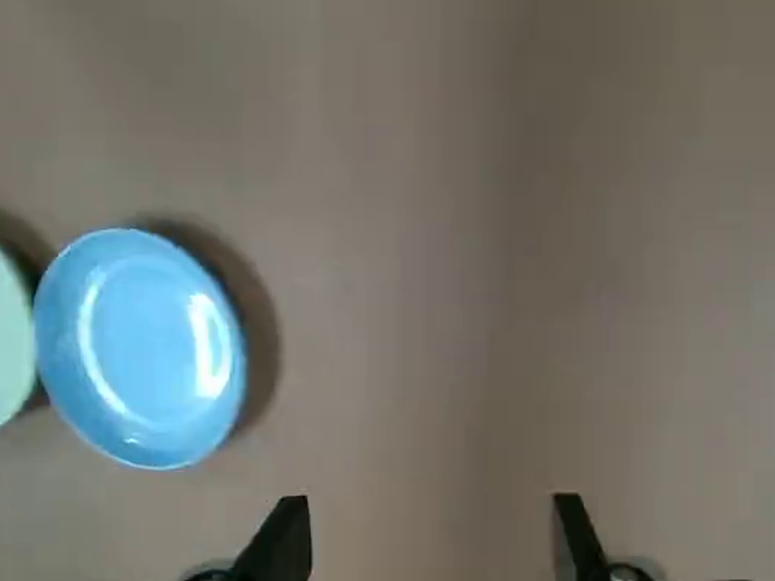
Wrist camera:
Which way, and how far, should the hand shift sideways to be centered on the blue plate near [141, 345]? 27.4 centimeters to the left
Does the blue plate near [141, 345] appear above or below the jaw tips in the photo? above
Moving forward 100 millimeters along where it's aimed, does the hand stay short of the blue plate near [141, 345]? yes
